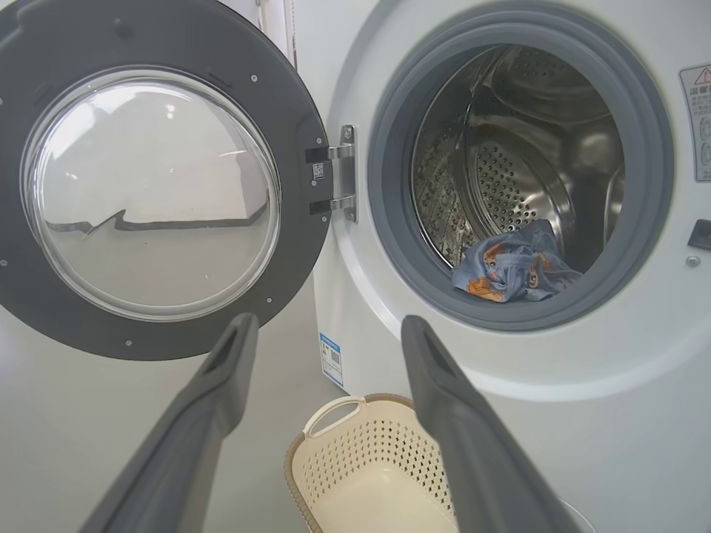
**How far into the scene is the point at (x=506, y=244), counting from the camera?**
0.543m.

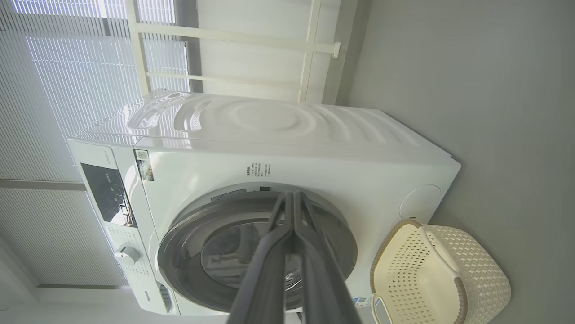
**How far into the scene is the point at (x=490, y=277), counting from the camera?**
0.385m.

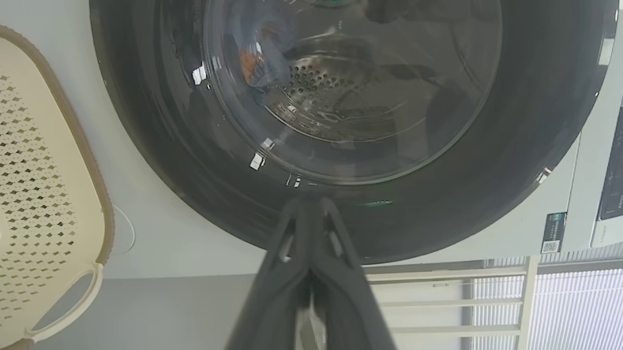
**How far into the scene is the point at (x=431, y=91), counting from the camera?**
0.394m.

